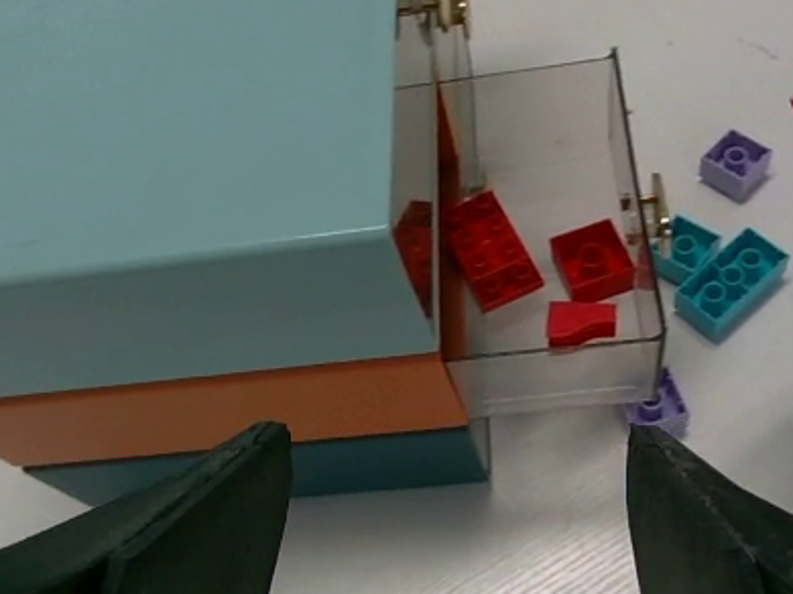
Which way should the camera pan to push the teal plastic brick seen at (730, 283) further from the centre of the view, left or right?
Left
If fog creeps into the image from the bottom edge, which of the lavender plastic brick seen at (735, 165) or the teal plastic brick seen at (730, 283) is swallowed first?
The teal plastic brick
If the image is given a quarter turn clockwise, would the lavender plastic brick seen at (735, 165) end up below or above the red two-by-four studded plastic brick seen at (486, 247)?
Below
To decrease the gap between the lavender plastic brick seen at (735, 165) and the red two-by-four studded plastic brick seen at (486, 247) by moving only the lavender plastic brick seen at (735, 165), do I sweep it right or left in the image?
Left
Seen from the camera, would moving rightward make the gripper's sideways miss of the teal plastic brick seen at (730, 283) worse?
No
